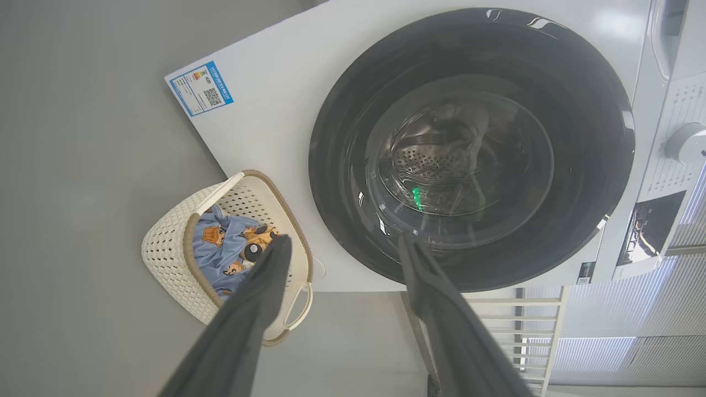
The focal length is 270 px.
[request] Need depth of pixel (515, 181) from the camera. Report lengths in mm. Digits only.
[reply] 448
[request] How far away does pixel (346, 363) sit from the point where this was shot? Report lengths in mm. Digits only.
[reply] 975
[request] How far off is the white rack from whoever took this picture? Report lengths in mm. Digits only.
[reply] 1905
